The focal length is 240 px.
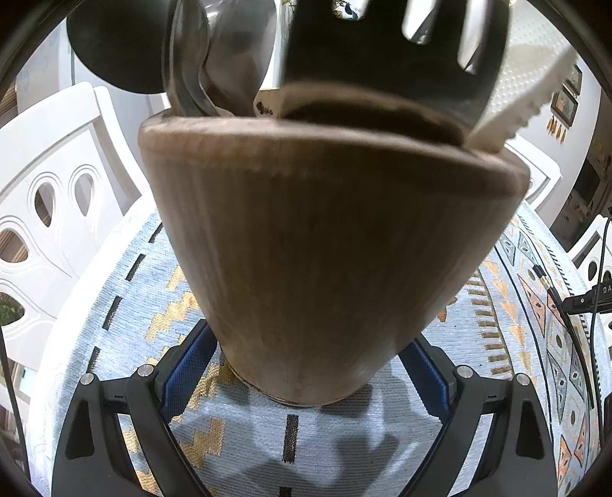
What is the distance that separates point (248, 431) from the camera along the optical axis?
0.091m

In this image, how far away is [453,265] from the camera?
0.045 m

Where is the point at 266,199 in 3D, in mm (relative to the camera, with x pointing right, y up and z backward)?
(-6, 9, -36)

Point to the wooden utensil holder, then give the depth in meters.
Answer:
[314, 249], 0.040 meters

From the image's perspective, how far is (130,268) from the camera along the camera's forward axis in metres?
0.144

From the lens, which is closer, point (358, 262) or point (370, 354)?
point (358, 262)

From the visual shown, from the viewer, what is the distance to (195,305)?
0.135 meters

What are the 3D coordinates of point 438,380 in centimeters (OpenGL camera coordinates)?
(4.9, -4.5, -6.6)

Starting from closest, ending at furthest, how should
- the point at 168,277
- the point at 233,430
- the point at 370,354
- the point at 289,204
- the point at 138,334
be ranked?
the point at 289,204
the point at 370,354
the point at 233,430
the point at 138,334
the point at 168,277

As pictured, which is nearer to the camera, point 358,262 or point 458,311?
point 358,262

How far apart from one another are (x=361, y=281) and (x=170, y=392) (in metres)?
0.074

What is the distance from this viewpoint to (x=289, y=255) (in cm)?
4.2

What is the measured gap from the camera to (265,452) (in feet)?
0.278

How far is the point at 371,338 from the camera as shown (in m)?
0.060

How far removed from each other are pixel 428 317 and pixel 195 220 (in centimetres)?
6.7

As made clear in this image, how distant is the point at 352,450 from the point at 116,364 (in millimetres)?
143

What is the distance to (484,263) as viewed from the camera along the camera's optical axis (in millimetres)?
202

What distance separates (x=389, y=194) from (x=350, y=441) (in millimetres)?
121
